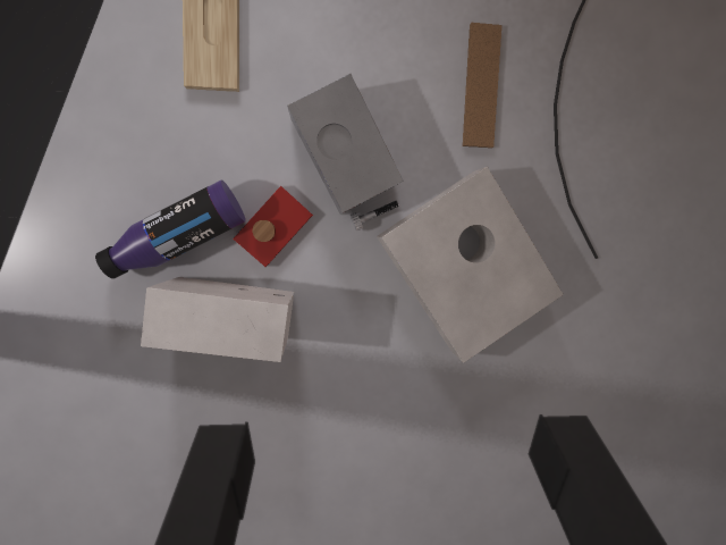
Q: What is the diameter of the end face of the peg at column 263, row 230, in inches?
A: 0.9
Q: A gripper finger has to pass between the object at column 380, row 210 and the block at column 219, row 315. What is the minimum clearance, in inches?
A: 3.8
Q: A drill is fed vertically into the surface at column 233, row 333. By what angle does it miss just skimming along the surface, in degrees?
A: 90
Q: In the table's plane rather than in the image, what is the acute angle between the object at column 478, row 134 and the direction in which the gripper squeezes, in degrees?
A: 87
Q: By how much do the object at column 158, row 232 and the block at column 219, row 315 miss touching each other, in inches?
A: 0.7
